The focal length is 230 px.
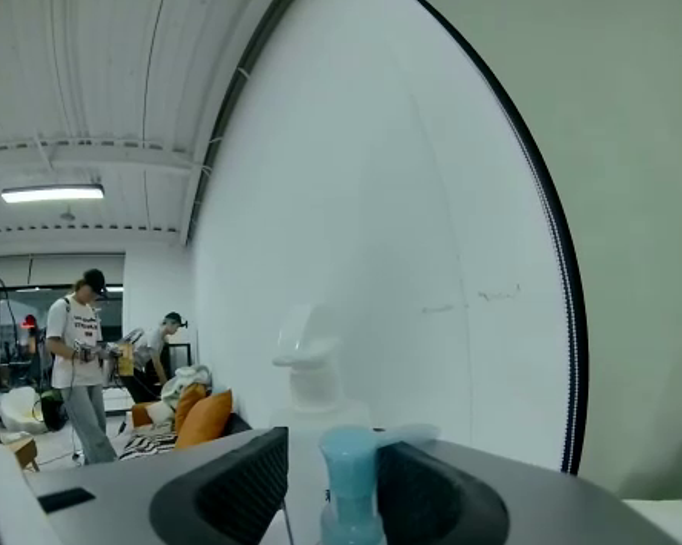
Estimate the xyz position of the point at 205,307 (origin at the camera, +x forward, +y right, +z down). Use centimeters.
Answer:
(169.3, -110.7, 26.0)

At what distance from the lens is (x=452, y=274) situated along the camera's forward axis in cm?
23.5

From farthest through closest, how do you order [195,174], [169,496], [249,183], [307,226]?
1. [195,174]
2. [249,183]
3. [307,226]
4. [169,496]

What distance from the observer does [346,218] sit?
382 millimetres

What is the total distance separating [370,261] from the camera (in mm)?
330

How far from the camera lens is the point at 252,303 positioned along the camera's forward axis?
723 millimetres

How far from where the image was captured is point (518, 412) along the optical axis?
0.517 feet

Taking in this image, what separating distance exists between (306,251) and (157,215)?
337.5 cm

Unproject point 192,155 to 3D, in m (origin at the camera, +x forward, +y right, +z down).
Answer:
(1.928, -1.392, -1.176)

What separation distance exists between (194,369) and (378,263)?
1.774 m

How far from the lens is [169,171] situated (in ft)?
6.026

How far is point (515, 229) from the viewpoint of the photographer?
0.622ft

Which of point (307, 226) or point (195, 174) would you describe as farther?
point (195, 174)

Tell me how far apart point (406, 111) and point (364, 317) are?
30.2cm

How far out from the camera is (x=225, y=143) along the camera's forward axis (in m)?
1.541

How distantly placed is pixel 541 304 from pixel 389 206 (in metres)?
0.215

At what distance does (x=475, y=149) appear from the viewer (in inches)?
8.84

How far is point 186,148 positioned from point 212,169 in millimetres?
364

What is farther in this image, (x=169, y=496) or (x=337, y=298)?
(x=337, y=298)

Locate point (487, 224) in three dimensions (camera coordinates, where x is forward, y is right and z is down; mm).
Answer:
(211, 144, -51)

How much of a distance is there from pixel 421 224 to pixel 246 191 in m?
0.821

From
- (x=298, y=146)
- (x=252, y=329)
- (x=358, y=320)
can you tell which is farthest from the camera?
(x=252, y=329)

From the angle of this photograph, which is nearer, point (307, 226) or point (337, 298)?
point (337, 298)
